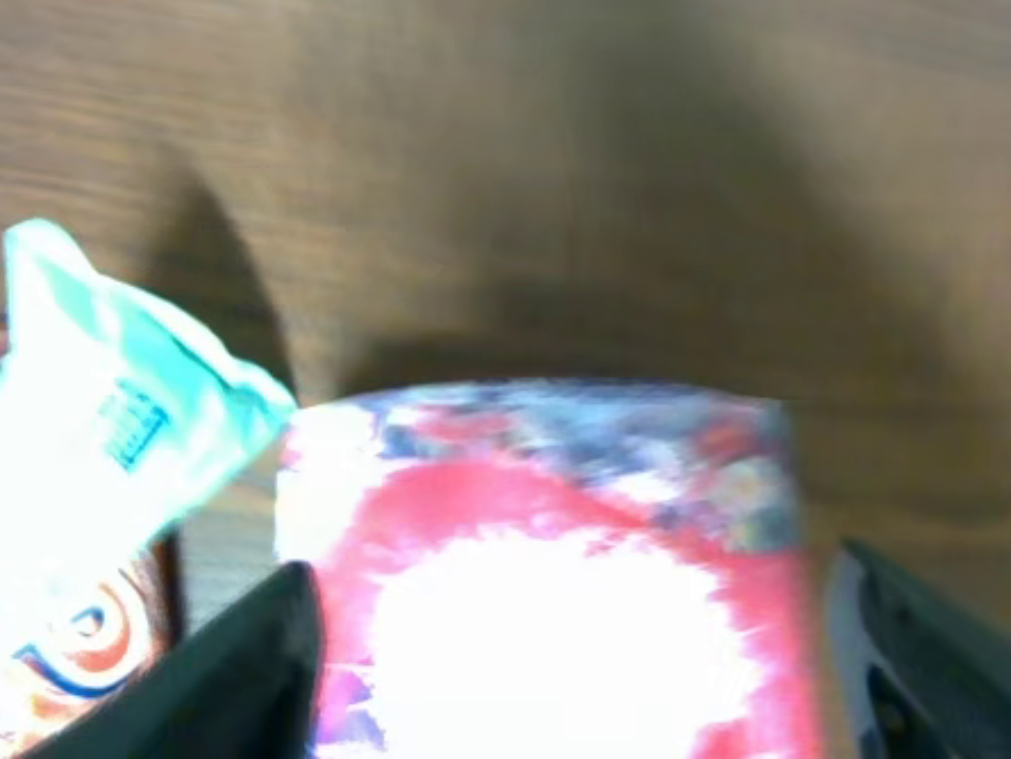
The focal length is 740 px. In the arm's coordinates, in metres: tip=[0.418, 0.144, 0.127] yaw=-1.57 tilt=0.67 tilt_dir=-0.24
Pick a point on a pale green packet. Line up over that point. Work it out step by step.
Pale green packet: at (10, 498)
Spot straight below the gripper: (476, 555)
Error right in the picture ≈ -0.107 m
Error up in the picture ≈ 0.015 m
Picture right, in the arm's axes = (cos(yaw), sin(yaw)) = (cos(-1.57), sin(-1.57)) = (0.001, -1.000)
Picture up, in the arm's axes = (-sin(yaw), cos(yaw)) = (1.000, 0.001)
Move = error right × picture right + error up × picture up = -0.107 × (0.001, -1.000) + 0.015 × (1.000, 0.001) = (0.015, 0.107) m
Target = tip + move = (0.418, 0.144) + (0.015, 0.107) = (0.433, 0.251) m
Distance to move = √(0.015² + 0.107²) = 0.108 m
Lined up to begin with (within 0.02 m)? 0.108 ≥ 0.02, so no
